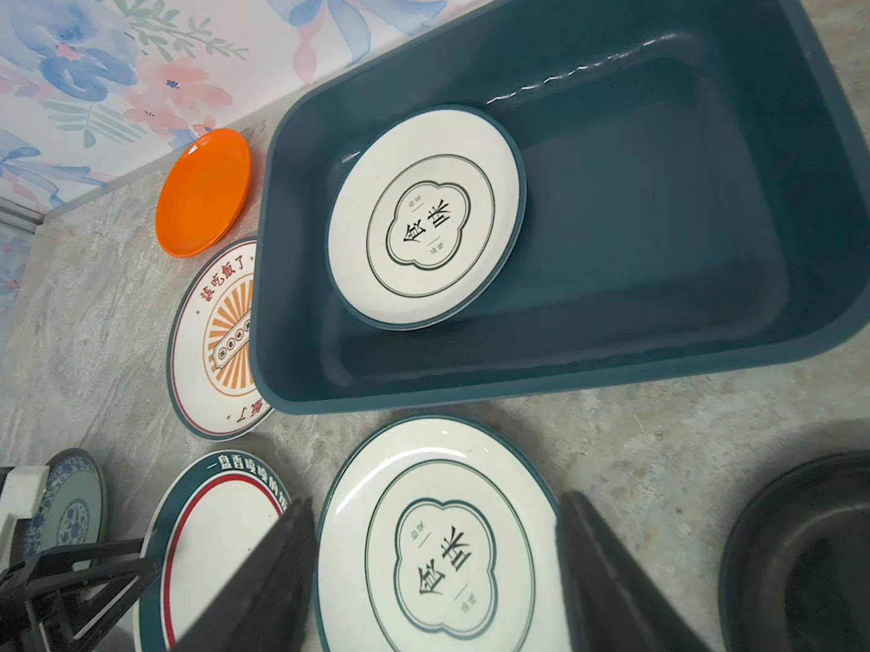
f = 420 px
The matching plate @ (432, 550) sits 0.213 meters from the gripper's fingertips.
